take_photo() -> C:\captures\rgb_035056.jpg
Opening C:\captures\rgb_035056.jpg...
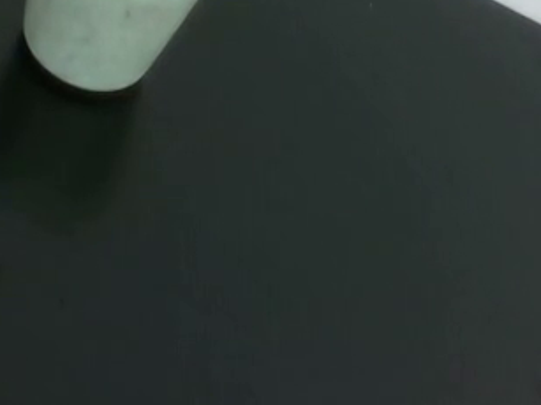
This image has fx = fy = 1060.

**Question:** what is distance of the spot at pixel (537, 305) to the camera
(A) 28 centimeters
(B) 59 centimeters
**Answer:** (B)

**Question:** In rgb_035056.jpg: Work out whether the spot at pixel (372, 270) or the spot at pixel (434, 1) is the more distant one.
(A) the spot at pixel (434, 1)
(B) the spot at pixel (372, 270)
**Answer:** (A)

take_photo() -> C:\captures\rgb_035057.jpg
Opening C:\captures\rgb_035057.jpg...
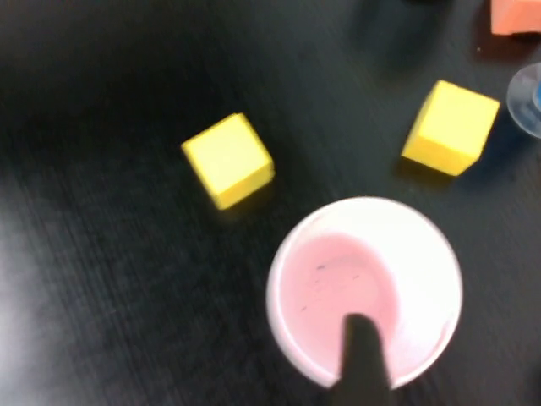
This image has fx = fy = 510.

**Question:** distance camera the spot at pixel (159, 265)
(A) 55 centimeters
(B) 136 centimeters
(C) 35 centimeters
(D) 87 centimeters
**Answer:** (C)

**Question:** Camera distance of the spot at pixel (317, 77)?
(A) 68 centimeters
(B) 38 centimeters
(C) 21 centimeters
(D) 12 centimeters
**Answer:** (B)

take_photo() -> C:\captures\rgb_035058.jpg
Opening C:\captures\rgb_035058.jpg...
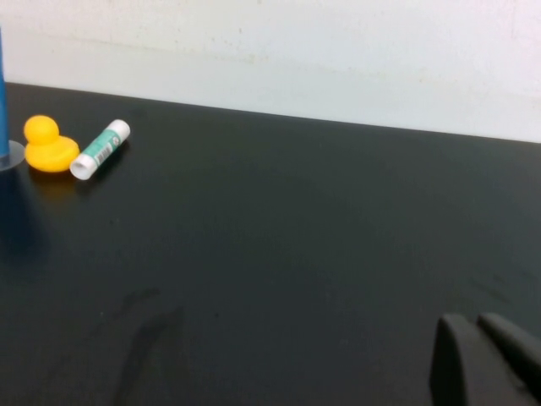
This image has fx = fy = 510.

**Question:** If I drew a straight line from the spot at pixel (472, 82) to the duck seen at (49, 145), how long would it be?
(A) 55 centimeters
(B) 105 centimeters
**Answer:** (A)

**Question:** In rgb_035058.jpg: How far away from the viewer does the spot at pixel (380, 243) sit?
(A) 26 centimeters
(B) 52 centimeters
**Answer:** (B)

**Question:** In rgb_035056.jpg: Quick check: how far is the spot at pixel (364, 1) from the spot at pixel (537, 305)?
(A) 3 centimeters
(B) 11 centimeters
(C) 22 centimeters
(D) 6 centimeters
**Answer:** (C)

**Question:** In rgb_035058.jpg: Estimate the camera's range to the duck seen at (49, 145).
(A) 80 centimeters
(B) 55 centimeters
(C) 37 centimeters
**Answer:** (B)

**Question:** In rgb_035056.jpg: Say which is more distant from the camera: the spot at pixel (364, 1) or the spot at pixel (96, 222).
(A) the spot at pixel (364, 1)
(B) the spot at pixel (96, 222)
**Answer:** (A)

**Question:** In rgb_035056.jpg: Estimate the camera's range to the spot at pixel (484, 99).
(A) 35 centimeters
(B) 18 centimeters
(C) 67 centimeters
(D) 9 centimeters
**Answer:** (C)

